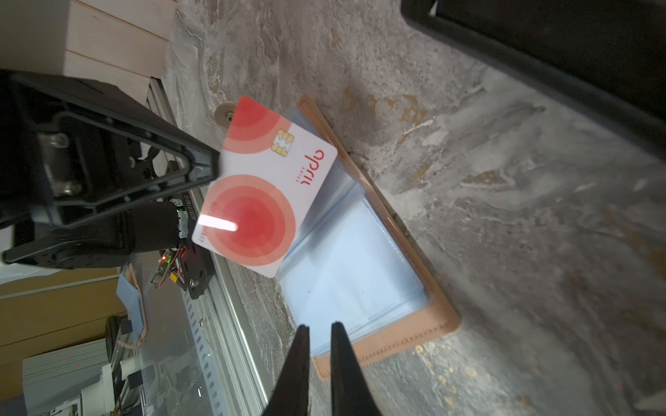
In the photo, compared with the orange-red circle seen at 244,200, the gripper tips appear lower.
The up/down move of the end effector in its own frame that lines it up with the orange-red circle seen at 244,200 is 1.5 in up.
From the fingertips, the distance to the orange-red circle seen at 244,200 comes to 2.7 in.
